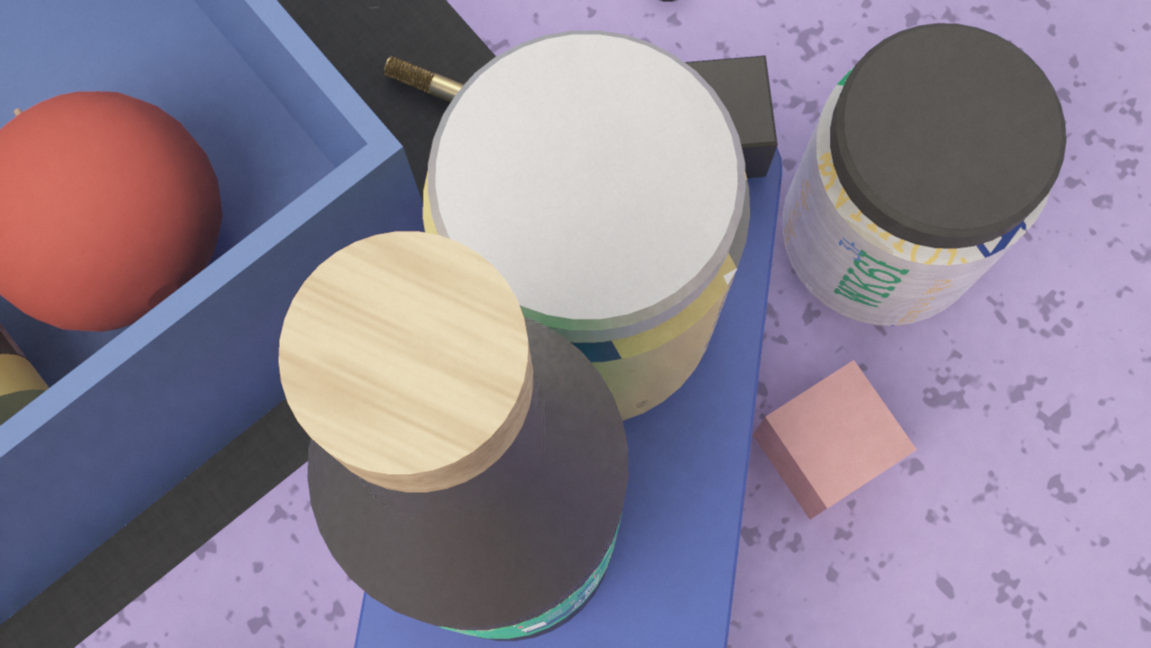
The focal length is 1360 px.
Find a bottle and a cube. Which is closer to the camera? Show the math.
Bottle: pixel (451, 439), depth ≈ 16.1 cm
Cube: pixel (832, 439), depth ≈ 43.8 cm
Comparison: 16.1 < 43.8
Closer: bottle
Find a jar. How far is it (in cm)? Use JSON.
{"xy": [922, 173], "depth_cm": 39.1}
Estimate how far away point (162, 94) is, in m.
0.50
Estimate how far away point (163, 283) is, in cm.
43.7
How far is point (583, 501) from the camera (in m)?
0.23
